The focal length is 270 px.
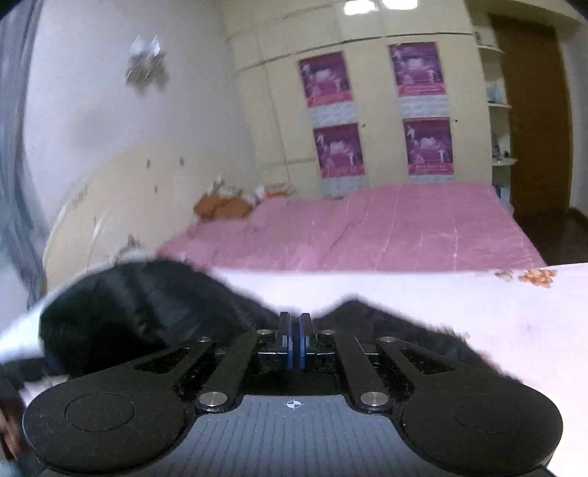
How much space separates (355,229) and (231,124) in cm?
139.2

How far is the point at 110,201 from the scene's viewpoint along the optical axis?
1.073m

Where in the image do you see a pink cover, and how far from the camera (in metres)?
(404, 228), 1.083 metres

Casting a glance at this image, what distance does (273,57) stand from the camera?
1776 millimetres

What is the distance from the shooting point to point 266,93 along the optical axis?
1.940 m

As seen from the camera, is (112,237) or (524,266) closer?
(524,266)

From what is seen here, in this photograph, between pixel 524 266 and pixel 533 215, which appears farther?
pixel 533 215

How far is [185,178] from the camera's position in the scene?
1515mm

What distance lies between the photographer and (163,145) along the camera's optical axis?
4.439 ft

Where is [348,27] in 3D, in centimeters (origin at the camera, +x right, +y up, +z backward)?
(37.7, 173.2, -150.0)

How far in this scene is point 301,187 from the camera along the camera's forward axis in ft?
7.414

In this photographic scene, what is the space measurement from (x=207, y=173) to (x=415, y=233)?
132.9cm

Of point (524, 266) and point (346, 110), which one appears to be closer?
point (524, 266)

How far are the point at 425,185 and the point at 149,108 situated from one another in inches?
67.10

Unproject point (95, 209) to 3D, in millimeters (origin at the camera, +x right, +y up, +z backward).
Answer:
(-924, 225, -1002)

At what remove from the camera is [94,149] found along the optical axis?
3.255 ft

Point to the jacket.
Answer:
[128,312]

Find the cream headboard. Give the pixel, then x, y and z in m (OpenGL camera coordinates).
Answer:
(121, 191), at (-0.863, 0.330, -1.128)

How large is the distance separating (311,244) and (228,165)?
111.5 cm

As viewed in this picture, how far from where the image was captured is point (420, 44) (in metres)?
1.409

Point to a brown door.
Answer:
(532, 109)
